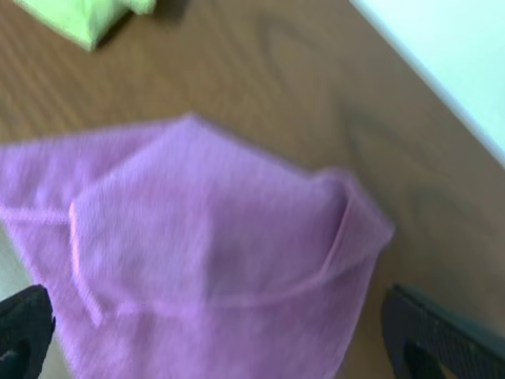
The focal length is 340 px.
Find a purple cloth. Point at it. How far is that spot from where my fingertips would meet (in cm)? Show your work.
Where the fingertips would meet: at (210, 313), depth: about 9.5 cm
Purple cloth: at (199, 248), depth: about 24.3 cm
Ahead = object depth - fingertip depth = 24.3 - 9.5 = 14.8 cm
Right of the fingertips: about -0.8 cm
Down from the fingertips: about 0.8 cm
Distance = sqrt(ahead^2 + right^2 + down^2) = sqrt(14.8^2 + (-0.8)^2 + 0.8^2) = 14.8 cm
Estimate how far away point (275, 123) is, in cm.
27.8
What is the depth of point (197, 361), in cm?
22.6
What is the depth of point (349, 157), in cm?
28.5
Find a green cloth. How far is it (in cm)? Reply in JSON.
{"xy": [82, 19], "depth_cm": 24.2}
